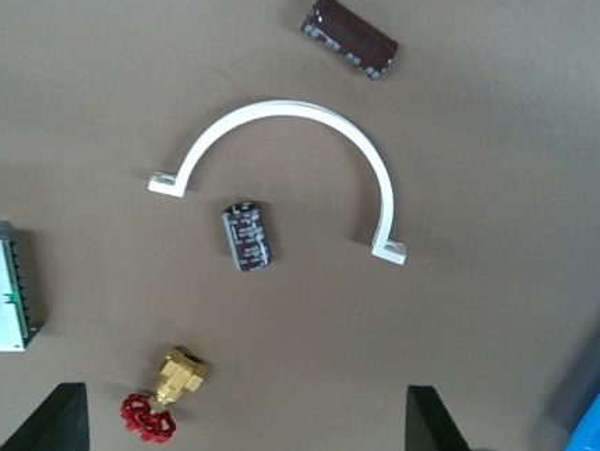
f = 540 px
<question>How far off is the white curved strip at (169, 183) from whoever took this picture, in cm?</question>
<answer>It's 39.6 centimeters away.</answer>
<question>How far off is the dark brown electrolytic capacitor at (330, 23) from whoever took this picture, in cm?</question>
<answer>It's 34.9 centimeters away.</answer>
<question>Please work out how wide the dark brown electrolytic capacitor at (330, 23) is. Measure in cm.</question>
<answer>I'd put it at 2.5 centimeters.</answer>
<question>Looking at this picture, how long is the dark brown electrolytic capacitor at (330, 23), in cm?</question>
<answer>My estimate is 6.1 centimeters.</answer>
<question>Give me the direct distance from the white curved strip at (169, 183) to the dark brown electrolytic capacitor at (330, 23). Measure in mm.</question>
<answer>About 159 millimeters apart.</answer>
